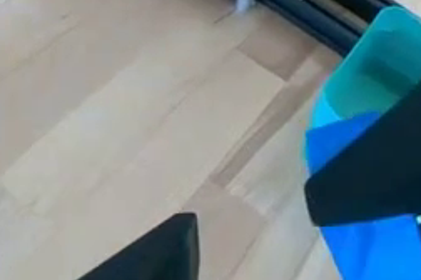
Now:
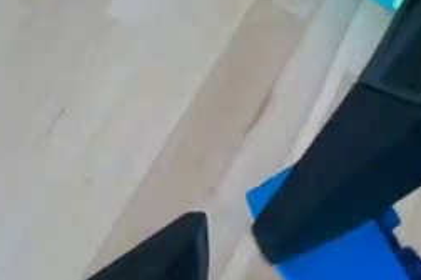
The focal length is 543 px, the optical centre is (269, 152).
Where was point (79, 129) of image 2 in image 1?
out of view
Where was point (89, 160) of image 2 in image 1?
out of view
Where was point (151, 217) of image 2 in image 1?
out of view
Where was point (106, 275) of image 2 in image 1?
on the gripper
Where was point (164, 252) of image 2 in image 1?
on the gripper
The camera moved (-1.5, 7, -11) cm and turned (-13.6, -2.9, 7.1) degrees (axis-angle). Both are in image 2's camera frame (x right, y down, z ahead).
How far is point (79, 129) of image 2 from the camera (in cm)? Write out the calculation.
In image 1: out of view, so can't triangulate
Depth ≈ 38.2 cm
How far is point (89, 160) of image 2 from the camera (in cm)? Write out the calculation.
In image 1: out of view, so can't triangulate
Depth ≈ 37.6 cm
